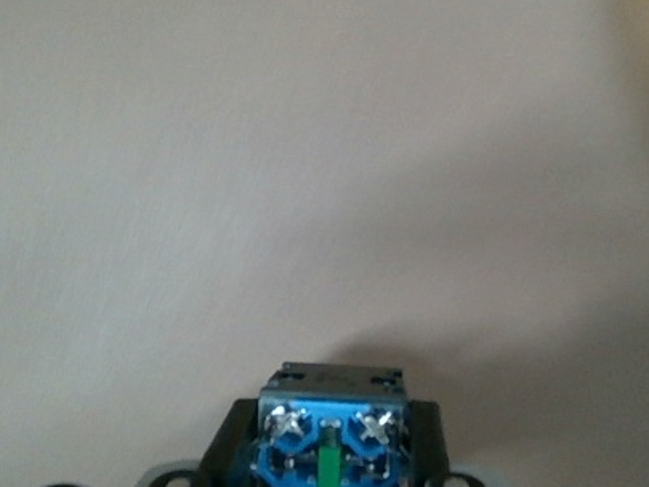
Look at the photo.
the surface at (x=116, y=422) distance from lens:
21 cm
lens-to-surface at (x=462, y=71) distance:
19 cm
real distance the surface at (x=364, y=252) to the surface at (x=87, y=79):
11 cm
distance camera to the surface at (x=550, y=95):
18 cm
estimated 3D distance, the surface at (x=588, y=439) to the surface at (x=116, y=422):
15 cm
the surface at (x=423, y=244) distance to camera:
19 cm
